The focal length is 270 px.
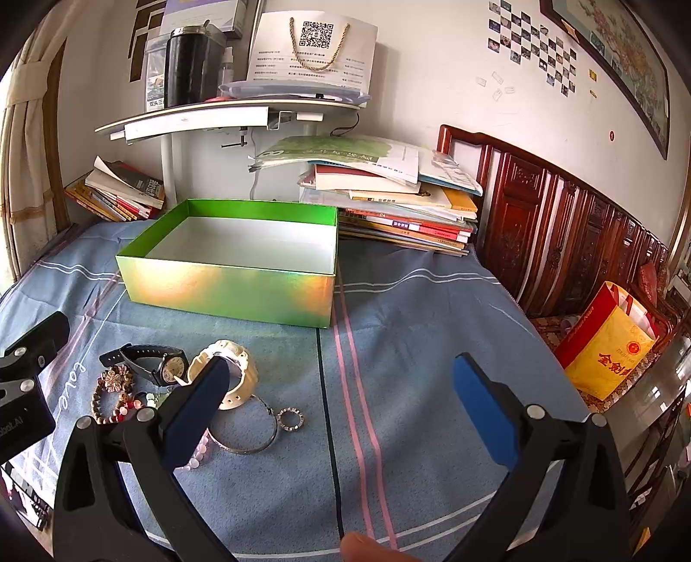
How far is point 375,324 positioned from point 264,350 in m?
0.126

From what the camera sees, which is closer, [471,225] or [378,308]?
[378,308]

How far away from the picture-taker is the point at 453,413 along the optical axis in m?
0.215

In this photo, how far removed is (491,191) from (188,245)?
30.57 inches

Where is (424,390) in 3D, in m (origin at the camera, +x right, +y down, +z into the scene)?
(0.082, 0.107, 0.237)

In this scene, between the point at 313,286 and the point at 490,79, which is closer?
the point at 313,286

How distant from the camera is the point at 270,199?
64.8 cm

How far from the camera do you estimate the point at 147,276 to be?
251 mm

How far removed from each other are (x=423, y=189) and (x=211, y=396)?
44.5cm

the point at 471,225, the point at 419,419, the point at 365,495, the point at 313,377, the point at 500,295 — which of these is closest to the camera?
the point at 365,495

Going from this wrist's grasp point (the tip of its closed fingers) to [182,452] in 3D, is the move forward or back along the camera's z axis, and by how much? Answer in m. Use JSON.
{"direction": "back", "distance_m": 0.071}

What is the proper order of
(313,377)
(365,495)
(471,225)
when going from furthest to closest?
(471,225), (313,377), (365,495)

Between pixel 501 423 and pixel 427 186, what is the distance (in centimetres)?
44.8

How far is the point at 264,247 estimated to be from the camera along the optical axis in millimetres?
415

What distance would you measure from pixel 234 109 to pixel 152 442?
36.7cm

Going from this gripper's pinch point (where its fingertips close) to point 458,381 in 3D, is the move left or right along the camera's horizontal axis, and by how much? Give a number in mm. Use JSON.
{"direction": "right", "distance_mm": 48}

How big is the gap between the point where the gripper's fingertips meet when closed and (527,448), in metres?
0.095

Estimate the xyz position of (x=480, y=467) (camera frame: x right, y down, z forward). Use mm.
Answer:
(121, 162, 166)

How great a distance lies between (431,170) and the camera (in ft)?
1.247

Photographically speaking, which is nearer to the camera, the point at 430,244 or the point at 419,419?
the point at 419,419

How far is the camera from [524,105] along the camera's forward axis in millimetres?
521

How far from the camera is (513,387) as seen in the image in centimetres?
24.2

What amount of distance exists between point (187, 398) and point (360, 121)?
25.51 inches

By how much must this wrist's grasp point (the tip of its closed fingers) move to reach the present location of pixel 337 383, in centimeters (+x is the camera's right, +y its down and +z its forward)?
(-0.5, 6.0, 10.8)

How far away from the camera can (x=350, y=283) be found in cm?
36.9

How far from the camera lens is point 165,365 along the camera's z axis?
19.0 centimetres

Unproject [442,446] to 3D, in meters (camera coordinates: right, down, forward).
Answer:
(0.087, 0.143, 0.186)
